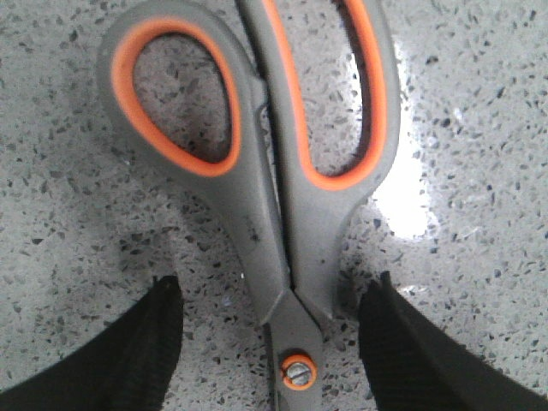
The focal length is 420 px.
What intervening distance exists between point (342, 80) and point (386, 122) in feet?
0.06

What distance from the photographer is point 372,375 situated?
0.346 ft

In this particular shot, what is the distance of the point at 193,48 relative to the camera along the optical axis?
120 millimetres

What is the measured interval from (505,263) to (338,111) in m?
0.07

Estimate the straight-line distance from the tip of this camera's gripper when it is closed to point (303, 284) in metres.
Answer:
0.01

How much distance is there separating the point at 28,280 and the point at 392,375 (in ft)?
0.35

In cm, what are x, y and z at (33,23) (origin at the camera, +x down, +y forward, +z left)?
(-4.6, 11.9, 6.7)

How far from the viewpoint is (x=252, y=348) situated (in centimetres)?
13.3

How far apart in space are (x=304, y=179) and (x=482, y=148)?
0.172 feet

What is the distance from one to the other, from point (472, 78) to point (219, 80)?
7.1cm

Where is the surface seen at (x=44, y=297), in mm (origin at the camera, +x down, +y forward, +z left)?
(33, 130, 70)

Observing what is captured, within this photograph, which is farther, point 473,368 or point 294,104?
point 294,104

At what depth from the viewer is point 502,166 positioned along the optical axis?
12.2 centimetres

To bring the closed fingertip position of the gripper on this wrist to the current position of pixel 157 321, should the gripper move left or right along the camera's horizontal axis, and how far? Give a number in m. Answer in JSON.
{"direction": "left", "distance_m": 0.024}

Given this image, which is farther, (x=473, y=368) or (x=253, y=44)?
(x=253, y=44)

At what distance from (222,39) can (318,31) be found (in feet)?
0.09

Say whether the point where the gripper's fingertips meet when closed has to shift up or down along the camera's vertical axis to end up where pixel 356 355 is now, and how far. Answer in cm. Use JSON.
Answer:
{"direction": "down", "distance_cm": 1.9}

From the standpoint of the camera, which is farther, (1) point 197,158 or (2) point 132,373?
(1) point 197,158

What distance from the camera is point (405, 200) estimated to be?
0.12m

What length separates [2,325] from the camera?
0.13 m

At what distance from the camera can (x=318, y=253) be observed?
12.0 cm

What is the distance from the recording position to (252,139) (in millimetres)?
114

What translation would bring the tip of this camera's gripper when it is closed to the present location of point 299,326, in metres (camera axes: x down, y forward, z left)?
(0.007, 0.007, -0.008)

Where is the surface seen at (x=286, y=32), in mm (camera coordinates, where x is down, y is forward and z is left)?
(-44, 119, -3)

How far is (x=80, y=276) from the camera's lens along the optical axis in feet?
0.42
